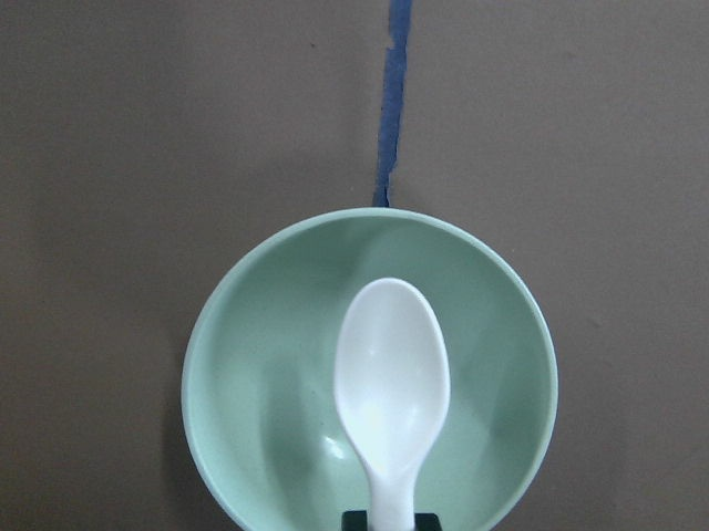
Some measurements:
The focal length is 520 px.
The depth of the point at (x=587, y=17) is 9.2 inches.
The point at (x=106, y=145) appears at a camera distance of 9.0 inches.
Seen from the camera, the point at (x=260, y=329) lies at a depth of 8.4 inches.
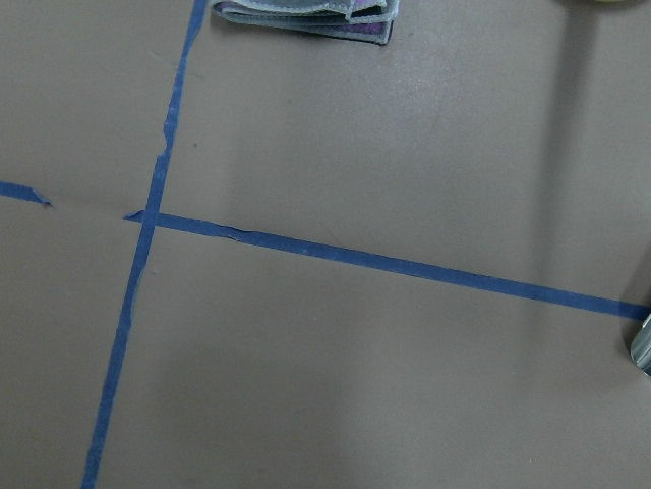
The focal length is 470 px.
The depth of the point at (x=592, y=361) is 12.4 inches.
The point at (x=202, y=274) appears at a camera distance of 13.0 inches.
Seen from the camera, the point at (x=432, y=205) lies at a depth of 12.9 inches.
